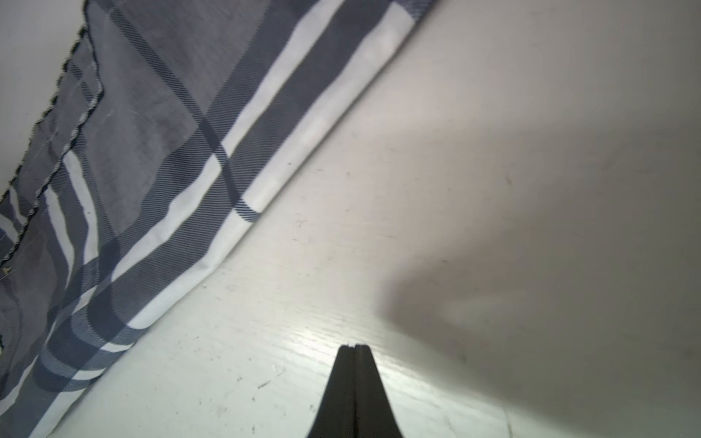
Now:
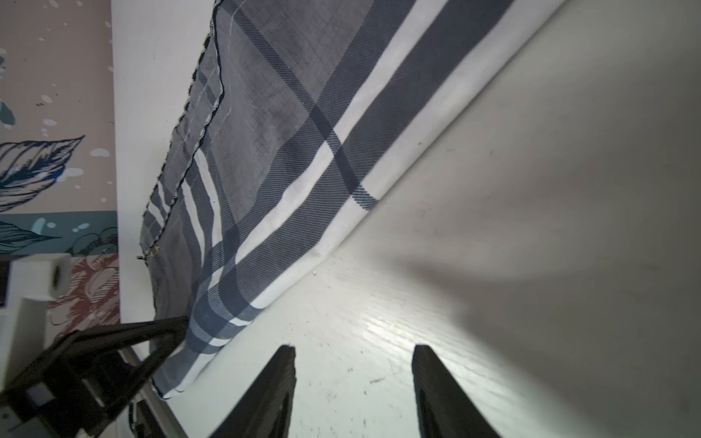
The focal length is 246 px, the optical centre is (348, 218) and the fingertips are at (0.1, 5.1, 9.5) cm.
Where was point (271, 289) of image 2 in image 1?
[154, 306]
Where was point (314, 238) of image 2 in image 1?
[203, 249]
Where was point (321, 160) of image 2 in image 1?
[209, 172]
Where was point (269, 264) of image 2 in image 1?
[152, 279]
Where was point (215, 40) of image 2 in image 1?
[89, 34]
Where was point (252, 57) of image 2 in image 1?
[133, 60]
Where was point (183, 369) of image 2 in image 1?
[31, 418]
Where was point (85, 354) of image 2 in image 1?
out of view
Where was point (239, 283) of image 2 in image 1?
[114, 302]
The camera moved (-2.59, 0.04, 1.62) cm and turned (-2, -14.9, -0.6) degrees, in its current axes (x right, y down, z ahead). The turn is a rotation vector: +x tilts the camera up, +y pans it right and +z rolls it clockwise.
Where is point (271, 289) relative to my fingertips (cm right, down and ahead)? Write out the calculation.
Same point in image 1: (154, 306)
Lens distortion: small
With the camera's turn undone = (154, 306) rotated by (2, 14.9, 0.6) degrees = (242, 283)
Disparity in x = 242 − 271 = -29 px
Pixels from centre = 242 − 348 = -106 px
Depth = (focal length × move right − pixels from centre × move ahead) / disparity = (246 × (-2.59) − (-106) × 1.62) / (-29) = (-637.14 − (-171.72)) / (-29) = -465.42 / (-29) = 16.0 cm
Right of the camera ≈ -5.0 cm
Down from the camera ≈ 4.4 cm
Offset = (right, down, depth) − fingertips = (-5.0, 4.4, 16.0) − (0.1, 5.1, 9.5) = (-5.1, -0.7, 6.5) cm
Between the fingers? no
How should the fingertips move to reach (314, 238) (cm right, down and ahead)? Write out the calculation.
Same point in image 1: (203, 249)
Lens distortion: small
With the camera's turn undone = (203, 249) rotated by (2, 14.9, 0.6) degrees = (279, 236)
Disparity in x = 279 − 314 = -35 px
Pixels from centre = 279 − 348 = -69 px
Depth = (focal length × move right − pixels from centre × move ahead) / disparity = (246 × (-2.59) − (-69) × 1.62) / (-35) = (-637.14 − (-111.78)) / (-35) = -525.36 / (-35) = 15.0 cm
Right of the camera = (x − centre x) × depth / focal length = (314 − 348) × 15.0 / 246 = -2.1 cm
Down from the camera = (y − centre y) × depth / focal length = (238 − 218) × 15.0 / 246 = 1.2 cm
Offset = (right, down, depth) − fingertips = (-2.1, 1.2, 15.0) − (0.1, 5.1, 9.5) = (-2.2, -3.9, 5.5) cm
Between the fingers? no
